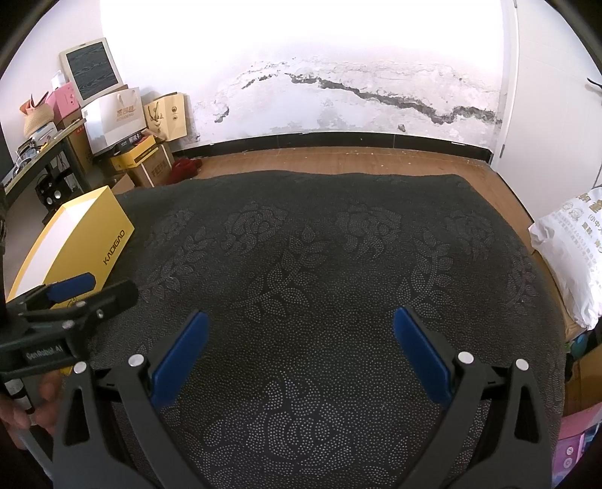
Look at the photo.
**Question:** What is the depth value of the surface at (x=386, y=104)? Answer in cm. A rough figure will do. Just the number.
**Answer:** 119

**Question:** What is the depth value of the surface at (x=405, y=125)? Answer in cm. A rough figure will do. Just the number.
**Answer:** 126

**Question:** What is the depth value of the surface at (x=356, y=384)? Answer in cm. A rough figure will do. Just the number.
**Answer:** 17

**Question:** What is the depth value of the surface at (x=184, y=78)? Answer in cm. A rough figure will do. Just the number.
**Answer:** 112

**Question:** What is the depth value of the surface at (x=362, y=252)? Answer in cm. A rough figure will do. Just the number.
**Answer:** 27

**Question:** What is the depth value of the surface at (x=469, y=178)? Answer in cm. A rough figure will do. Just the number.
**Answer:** 113

